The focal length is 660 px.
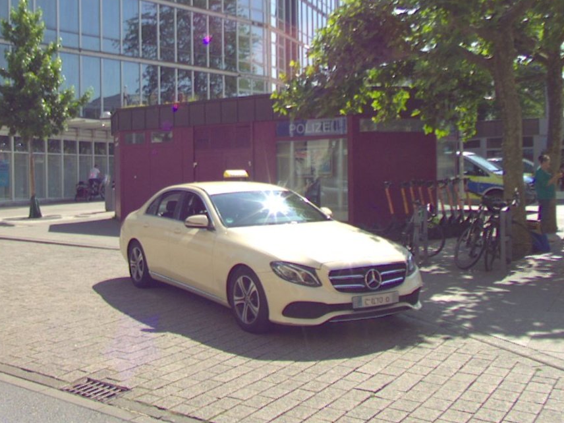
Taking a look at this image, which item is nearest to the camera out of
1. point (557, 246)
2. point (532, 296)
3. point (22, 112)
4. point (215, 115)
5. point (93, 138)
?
point (532, 296)

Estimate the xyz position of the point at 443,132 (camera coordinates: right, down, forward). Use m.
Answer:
(3.23, -1.60, 14.56)

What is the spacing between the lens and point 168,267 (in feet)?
26.9

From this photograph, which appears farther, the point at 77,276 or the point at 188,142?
the point at 188,142

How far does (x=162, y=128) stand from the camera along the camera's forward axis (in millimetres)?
17988

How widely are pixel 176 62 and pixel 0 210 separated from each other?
20.9m

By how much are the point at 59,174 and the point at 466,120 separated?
70.8 ft

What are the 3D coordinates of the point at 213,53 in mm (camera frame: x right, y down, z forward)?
(-5063, -11473, 48976)

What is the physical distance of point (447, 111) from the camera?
566 inches

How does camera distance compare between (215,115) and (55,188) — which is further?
(55,188)

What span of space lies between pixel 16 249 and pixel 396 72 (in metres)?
8.75

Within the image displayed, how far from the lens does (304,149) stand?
1659 centimetres

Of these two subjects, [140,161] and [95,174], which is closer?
[140,161]

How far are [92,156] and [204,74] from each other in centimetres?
1515

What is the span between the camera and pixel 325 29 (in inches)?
528

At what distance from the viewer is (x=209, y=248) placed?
732 cm

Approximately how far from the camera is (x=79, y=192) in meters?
32.0

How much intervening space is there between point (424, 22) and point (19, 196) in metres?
25.4

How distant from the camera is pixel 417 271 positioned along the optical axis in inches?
277

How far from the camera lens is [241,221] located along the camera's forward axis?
855cm

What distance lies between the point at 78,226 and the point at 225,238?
12241 millimetres

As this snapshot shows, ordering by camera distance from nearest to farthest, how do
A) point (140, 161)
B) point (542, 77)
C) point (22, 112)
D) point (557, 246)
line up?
1. point (557, 246)
2. point (542, 77)
3. point (140, 161)
4. point (22, 112)

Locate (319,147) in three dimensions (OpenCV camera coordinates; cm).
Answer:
(86, -149, 1633)
